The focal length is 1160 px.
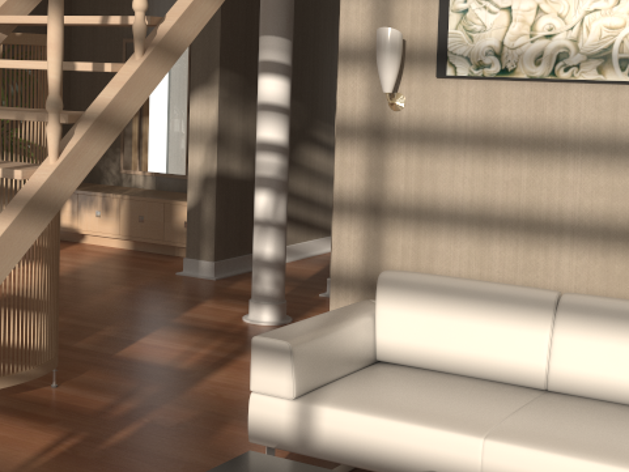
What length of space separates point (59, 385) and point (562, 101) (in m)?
2.67

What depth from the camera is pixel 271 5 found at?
6.71 m

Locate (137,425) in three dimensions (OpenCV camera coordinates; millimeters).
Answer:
(-747, 798, 4947)

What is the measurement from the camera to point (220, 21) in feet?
26.5

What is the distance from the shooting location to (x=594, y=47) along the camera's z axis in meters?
4.52

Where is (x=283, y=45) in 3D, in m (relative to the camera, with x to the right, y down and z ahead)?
(-0.18, -1.12, 6.75)

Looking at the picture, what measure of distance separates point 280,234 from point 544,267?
2.47 metres

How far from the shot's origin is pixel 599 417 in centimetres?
394

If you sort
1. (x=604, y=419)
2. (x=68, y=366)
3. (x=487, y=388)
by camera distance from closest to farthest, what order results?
(x=604, y=419), (x=487, y=388), (x=68, y=366)

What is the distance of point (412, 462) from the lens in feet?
12.7

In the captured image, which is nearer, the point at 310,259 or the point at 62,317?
the point at 62,317

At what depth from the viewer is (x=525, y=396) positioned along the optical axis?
417cm

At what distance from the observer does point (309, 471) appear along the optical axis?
3607mm

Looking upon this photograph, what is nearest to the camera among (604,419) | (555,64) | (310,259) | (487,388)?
(604,419)

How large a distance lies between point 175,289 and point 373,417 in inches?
162

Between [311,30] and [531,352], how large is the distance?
5394 millimetres

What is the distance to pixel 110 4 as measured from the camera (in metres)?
9.91

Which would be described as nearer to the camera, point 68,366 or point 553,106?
point 553,106

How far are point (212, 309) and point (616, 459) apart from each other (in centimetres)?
405

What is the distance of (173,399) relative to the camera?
5.35m

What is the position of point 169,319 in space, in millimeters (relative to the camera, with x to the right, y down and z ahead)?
(-871, 499, 6975)

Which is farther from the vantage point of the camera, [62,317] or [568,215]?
[62,317]

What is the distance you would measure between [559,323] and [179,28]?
173cm
